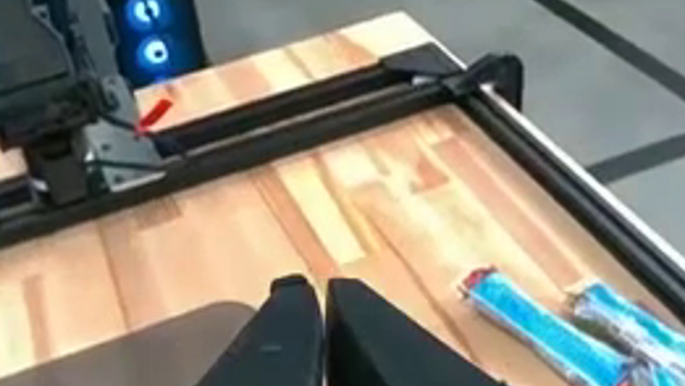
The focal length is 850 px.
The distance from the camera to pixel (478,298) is 60.1cm.
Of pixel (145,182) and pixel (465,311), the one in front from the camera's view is pixel (465,311).
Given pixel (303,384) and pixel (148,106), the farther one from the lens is pixel (148,106).
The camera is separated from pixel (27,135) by 66.1cm.
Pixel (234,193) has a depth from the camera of 74.4cm.
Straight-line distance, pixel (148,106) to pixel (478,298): 41.2cm.
